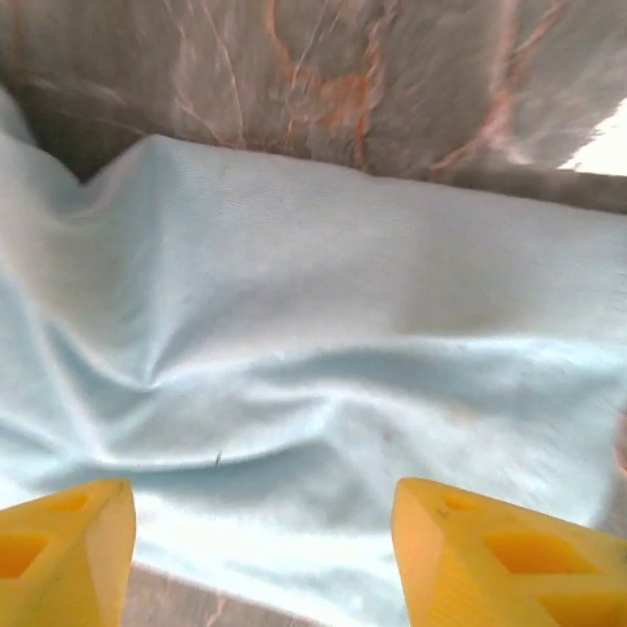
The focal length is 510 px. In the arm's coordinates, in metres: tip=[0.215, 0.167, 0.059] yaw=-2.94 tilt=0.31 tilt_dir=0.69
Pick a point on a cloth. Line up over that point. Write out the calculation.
Cloth: pixel (263, 338)
Going straight down, the gripper lands at: (307, 366)
Offset right in the image ≈ -0.010 m
Offset up in the image ≈ 0.006 m
Image right, in the arm's axes = (cos(yaw), sin(yaw)) = (cos(-2.94), sin(-2.94)) = (-0.980, -0.200)
Image up, in the arm's axes = (-sin(yaw), cos(yaw)) = (0.200, -0.980)
Move = offset right × image right + offset up × image up = -0.010 × (-0.980, -0.200) + 0.006 × (0.200, -0.980) = (0.011, -0.004) m
Goal = tip + move = (0.215, 0.167) + (0.011, -0.004) = (0.226, 0.163) m
Distance to move = √(0.011² + (-0.004)²) = 0.012 m
Lined up to begin with (within 0.02 m)? 0.012 < 0.02, so yes
